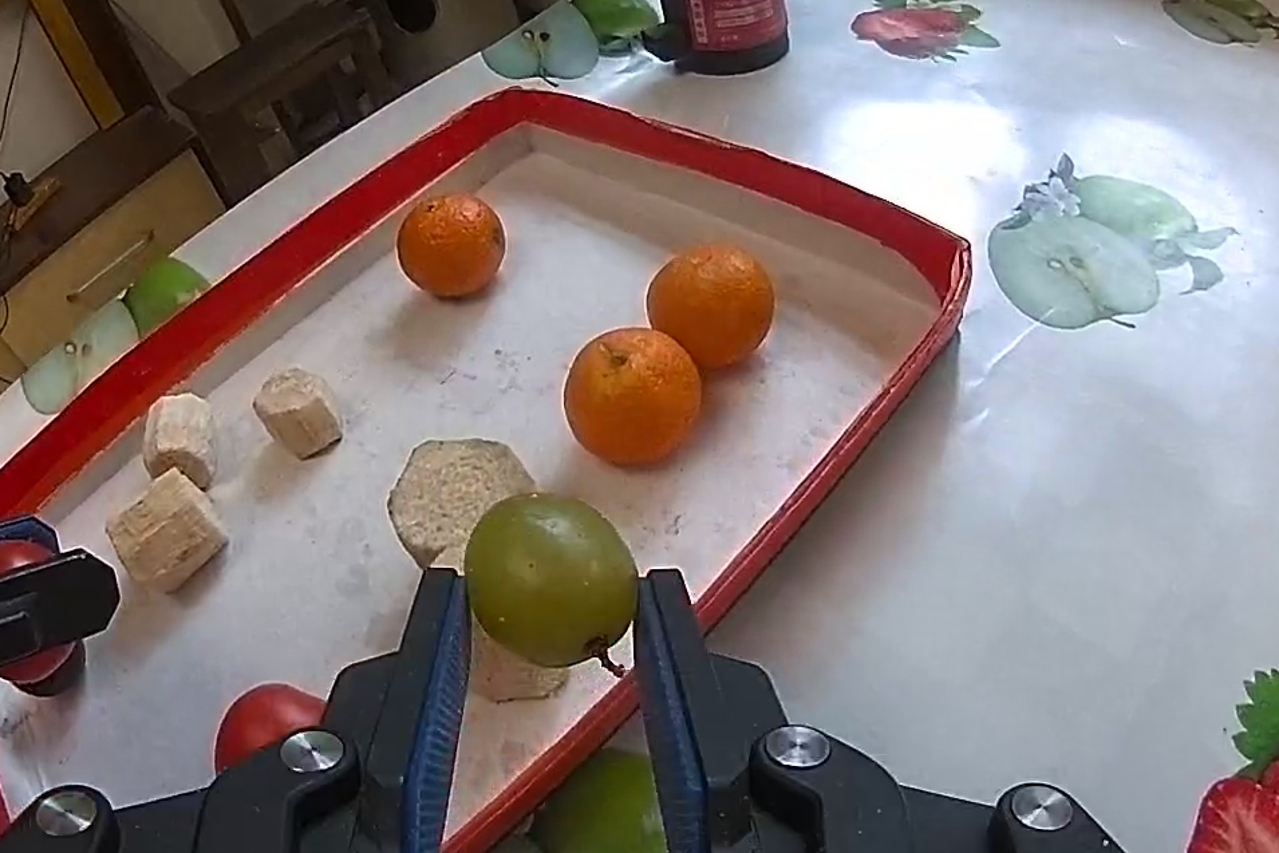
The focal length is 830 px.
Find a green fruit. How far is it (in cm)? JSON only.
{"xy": [552, 577], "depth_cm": 11.4}
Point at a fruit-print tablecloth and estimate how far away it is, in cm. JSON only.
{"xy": [1193, 476], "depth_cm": 16.5}
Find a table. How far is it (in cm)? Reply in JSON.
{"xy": [1125, 530], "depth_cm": 16.4}
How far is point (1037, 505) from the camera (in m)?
0.177
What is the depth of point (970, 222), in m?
0.248
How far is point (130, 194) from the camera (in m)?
1.551
